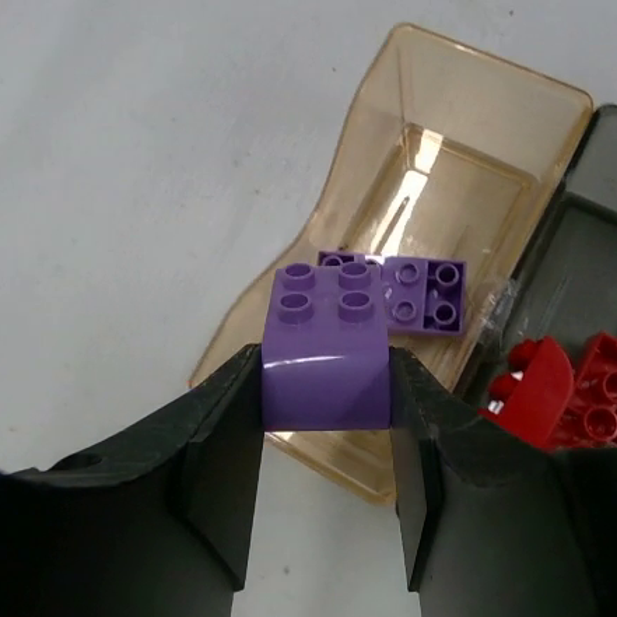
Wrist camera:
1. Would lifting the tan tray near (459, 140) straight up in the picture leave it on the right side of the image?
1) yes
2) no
1) yes
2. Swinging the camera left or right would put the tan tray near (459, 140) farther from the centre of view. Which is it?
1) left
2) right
1) left
